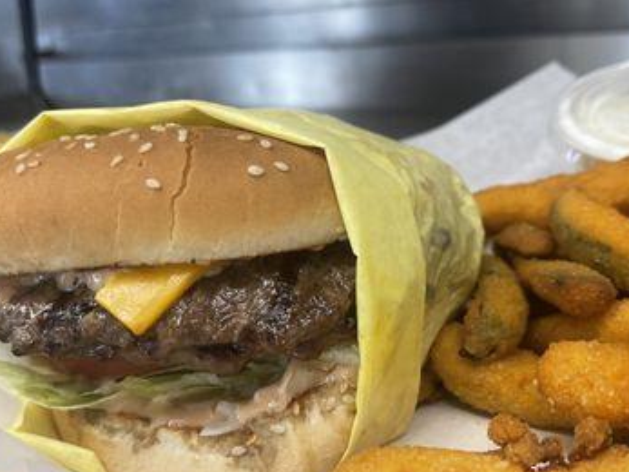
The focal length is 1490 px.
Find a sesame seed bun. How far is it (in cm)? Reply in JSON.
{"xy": [142, 202], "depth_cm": 37.4}
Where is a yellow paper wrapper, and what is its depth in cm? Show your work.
Position in the image: (381, 233)
Edge pixels: (4, 149), (475, 276)
Span in the image = sqrt((475 - 4)**2 + (276 - 149)**2) = 488 px
Physical span ~ 13.0 cm
Depth = focal length * physical span / span in the image = 1490 * 13.0 / 488 = 39.7 cm
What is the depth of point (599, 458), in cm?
35.2
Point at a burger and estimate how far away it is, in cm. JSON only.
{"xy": [171, 305], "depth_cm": 38.3}
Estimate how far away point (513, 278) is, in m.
0.416
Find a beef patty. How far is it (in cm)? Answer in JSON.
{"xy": [193, 324], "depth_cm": 38.3}
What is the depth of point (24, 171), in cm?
39.1
